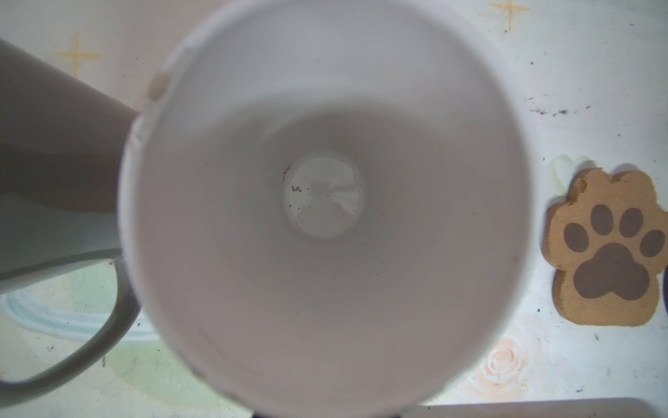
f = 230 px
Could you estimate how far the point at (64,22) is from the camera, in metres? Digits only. 0.164
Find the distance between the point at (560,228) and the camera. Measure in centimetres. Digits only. 18.8
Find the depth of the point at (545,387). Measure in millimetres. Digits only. 195
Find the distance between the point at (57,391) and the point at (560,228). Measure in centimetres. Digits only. 39.4
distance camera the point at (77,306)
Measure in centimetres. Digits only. 16.6
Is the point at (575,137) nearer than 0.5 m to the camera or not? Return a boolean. True
